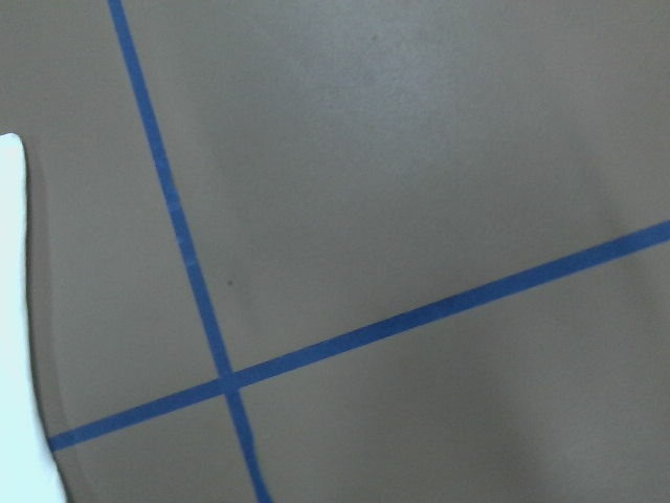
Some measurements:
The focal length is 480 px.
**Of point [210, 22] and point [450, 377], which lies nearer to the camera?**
point [450, 377]

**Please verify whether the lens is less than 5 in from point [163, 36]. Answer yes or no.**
No

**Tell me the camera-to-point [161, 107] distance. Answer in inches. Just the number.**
12.7

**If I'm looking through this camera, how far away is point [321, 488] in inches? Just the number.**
11.0

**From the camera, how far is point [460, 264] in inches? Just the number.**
10.7

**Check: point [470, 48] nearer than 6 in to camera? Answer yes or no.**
No

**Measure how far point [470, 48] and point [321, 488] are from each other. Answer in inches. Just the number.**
10.6

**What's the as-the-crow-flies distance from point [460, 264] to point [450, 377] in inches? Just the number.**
2.5

